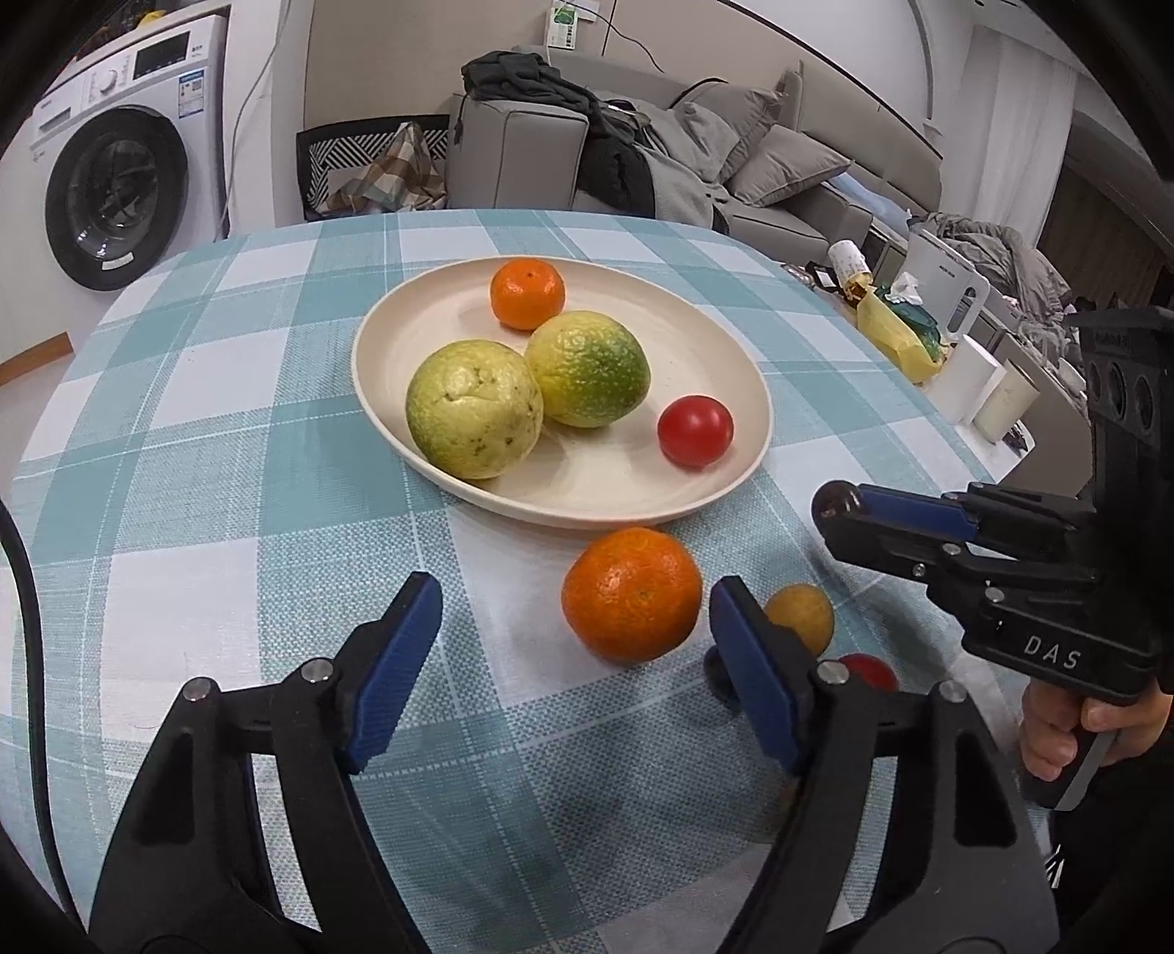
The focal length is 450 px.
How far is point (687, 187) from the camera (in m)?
0.936
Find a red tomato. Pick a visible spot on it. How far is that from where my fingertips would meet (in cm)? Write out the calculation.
Where the fingertips would meet: at (573, 577), depth ~ 13.1 cm
Red tomato: at (695, 431), depth ~ 17.8 cm
Ahead = object depth - fingertip depth = 17.8 - 13.1 = 4.7 cm
Right of the fingertips ~ 4.9 cm
Down from the fingertips ~ -4.6 cm
Distance = sqrt(ahead**2 + right**2 + down**2) = sqrt(4.7**2 + 4.9**2 + (-4.6)**2) = 8.2 cm
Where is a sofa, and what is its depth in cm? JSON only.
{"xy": [764, 225], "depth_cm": 109.8}
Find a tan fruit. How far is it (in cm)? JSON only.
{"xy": [802, 617], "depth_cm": 12.9}
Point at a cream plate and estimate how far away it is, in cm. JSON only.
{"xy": [727, 375], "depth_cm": 23.3}
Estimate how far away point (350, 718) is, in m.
0.060
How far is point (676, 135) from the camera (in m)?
1.006
